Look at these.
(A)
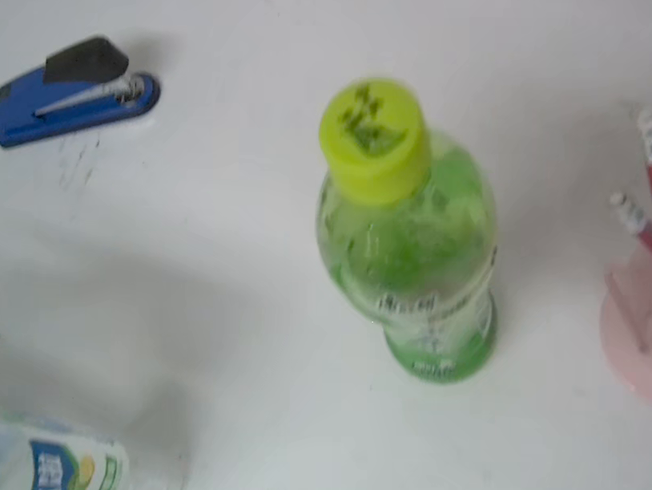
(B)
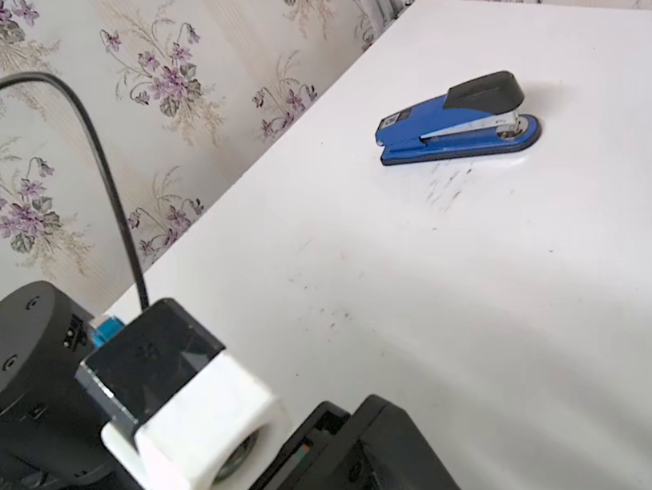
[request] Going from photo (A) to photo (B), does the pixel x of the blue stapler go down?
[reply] no
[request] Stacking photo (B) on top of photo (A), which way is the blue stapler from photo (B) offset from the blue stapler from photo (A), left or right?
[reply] right
